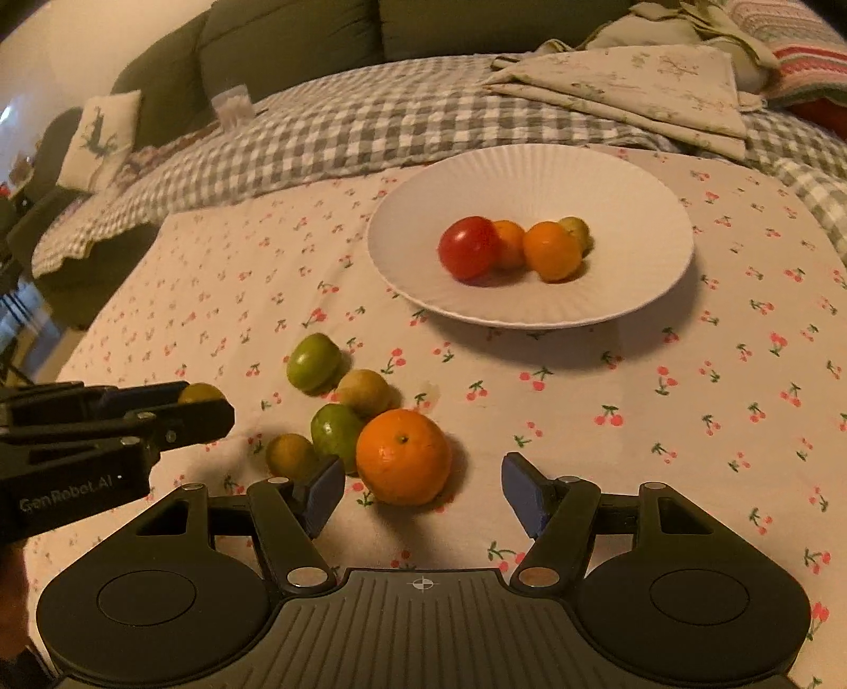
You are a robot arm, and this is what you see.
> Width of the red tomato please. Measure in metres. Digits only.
0.036
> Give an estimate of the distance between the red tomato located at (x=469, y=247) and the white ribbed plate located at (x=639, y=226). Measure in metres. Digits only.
0.121
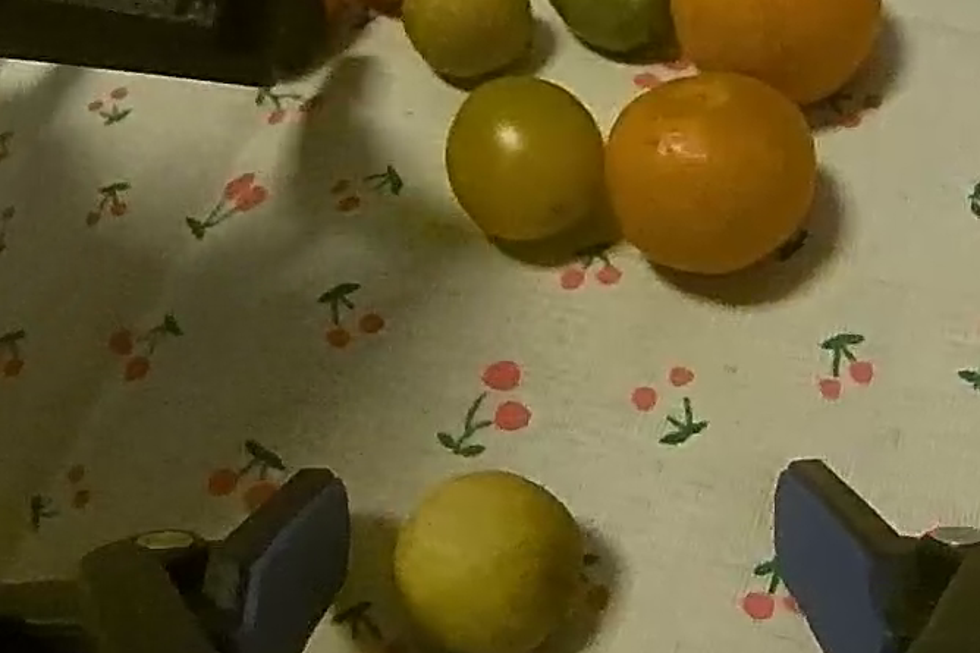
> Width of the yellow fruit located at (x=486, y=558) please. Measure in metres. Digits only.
0.026
